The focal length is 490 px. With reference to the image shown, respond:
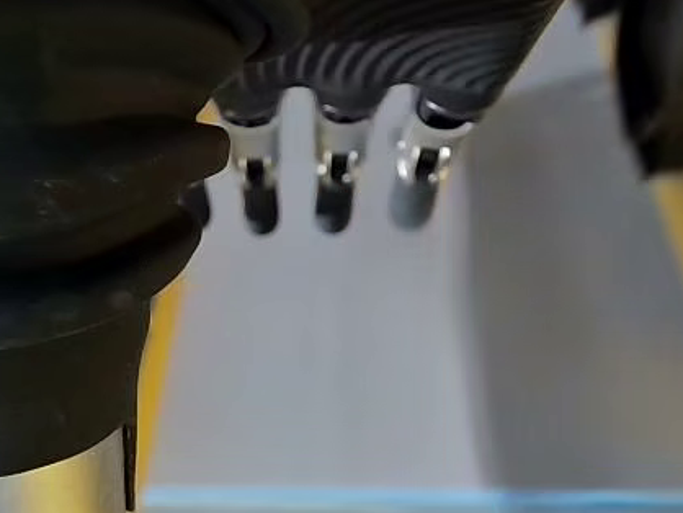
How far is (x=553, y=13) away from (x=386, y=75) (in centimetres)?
3.0

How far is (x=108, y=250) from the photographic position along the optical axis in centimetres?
5.9

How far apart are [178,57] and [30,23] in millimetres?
17

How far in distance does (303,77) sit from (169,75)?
0.134 ft

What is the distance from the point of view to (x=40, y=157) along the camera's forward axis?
0.047 metres

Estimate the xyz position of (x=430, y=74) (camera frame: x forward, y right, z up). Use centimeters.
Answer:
(9.9, 1.6, 3.5)

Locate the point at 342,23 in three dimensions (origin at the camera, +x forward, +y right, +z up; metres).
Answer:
(0.083, 0.000, 0.038)

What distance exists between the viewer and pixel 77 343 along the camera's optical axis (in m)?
0.062

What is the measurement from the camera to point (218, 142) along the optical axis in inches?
2.90

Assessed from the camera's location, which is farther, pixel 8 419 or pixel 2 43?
pixel 8 419

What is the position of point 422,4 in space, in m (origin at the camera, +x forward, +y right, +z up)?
(0.082, 0.012, 0.040)

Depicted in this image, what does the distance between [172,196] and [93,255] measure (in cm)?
1.4

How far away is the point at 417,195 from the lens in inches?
6.98

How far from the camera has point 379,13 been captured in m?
0.082

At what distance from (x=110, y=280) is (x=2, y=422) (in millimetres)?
28

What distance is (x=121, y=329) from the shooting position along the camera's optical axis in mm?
67

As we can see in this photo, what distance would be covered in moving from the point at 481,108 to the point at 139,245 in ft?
0.280

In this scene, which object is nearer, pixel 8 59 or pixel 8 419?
pixel 8 59

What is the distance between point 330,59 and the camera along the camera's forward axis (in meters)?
0.091

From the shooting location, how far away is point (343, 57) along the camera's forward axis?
9.1 cm
